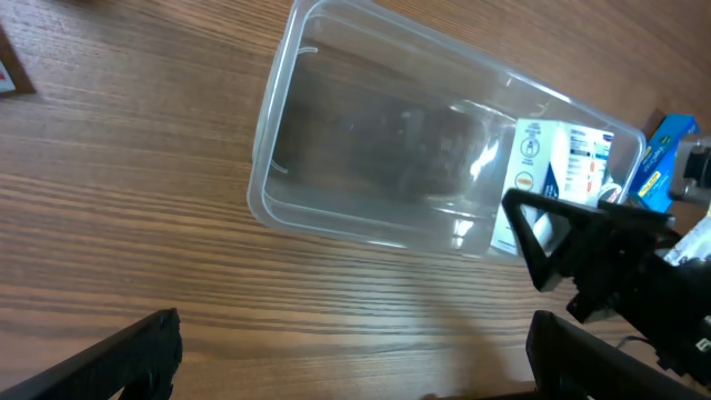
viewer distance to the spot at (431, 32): 30.7 cm
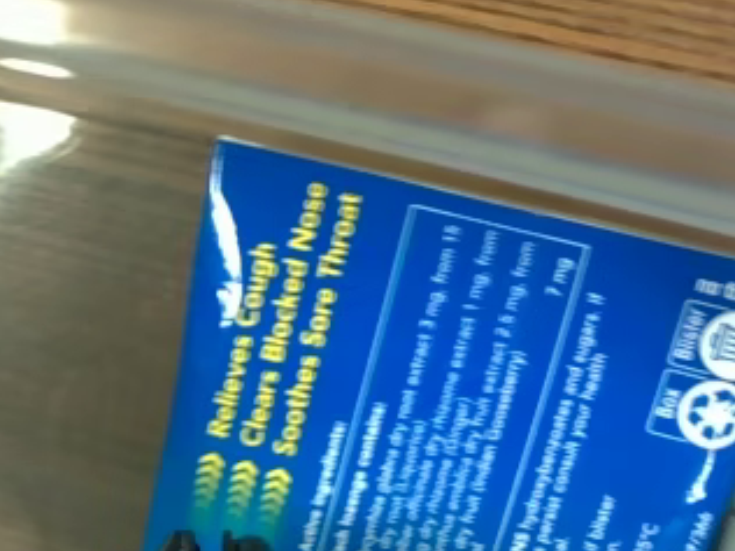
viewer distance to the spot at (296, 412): 9.5 cm
